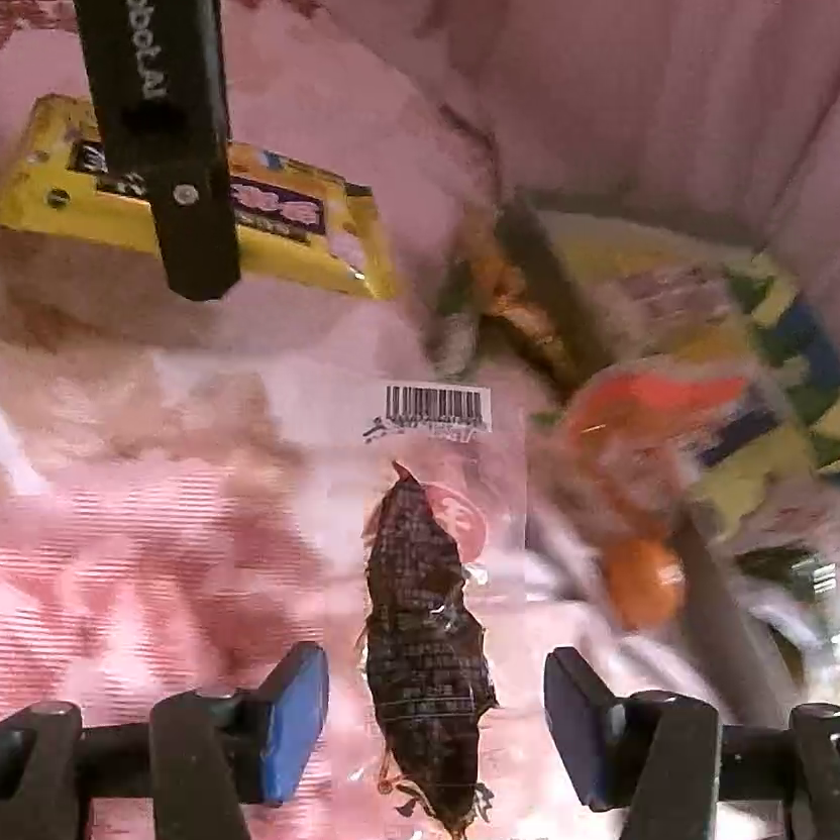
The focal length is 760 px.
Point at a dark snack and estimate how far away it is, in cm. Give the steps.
Pixel: (430, 687)
Edges: (366, 665), (483, 651)
Apparent size = sqrt((483 - 366)**2 + (665 - 651)**2) = 118 px
Physical size ~ 2.2 cm
Depth = focal length * physical size / apparent size = 760 * 2.2 / 118 = 14.2 cm
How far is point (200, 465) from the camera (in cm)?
19.0
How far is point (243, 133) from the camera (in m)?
0.278
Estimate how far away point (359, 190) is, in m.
0.219
